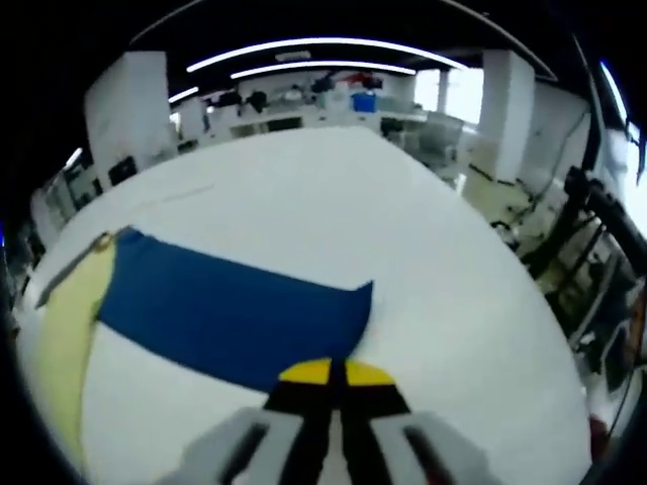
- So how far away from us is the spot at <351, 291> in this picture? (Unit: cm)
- ~16.6 centimetres
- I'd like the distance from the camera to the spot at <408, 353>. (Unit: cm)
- ~12.7 centimetres
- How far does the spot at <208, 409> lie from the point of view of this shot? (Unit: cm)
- ~9.4 centimetres
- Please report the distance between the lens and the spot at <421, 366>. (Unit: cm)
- ~11.9 centimetres
